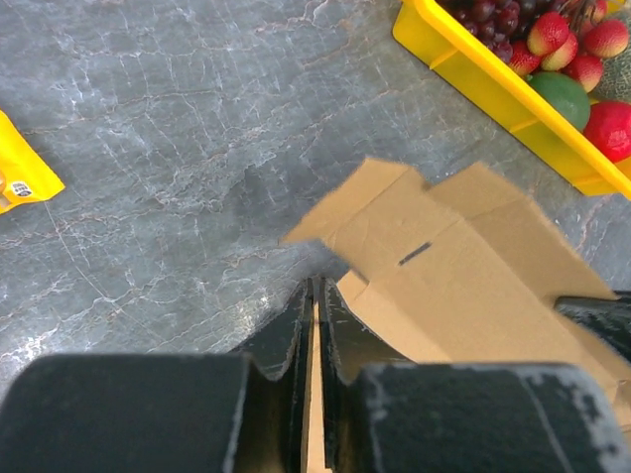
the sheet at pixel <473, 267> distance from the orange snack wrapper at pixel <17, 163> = 28.9 cm
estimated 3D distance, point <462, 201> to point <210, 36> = 22.5 cm
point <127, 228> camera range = 26.0 cm
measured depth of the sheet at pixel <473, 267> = 27.0 cm
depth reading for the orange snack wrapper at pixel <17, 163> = 21.7 cm
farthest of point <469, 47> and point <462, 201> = point <469, 47>
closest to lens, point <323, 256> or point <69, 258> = point <69, 258>
